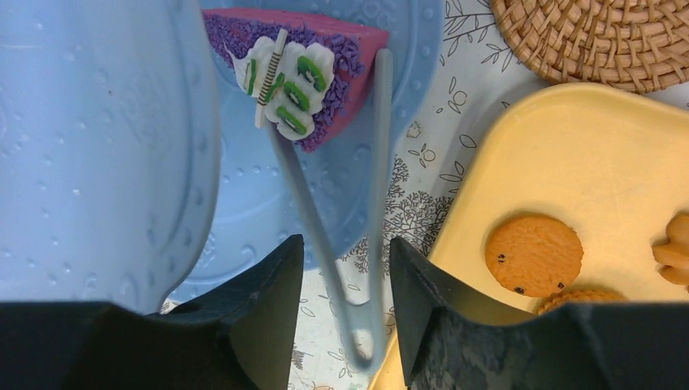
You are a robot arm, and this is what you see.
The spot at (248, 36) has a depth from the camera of 125 millimetres.
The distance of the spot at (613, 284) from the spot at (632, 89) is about 90 millimetres.
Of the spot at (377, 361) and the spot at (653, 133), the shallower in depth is the spot at (653, 133).
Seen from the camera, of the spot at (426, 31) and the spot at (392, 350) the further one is the spot at (392, 350).
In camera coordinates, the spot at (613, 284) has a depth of 165 millimetres.
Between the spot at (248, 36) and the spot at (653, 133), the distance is 162 millimetres.
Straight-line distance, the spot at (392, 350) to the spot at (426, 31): 168 millimetres.
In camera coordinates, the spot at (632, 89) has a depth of 135 millimetres.
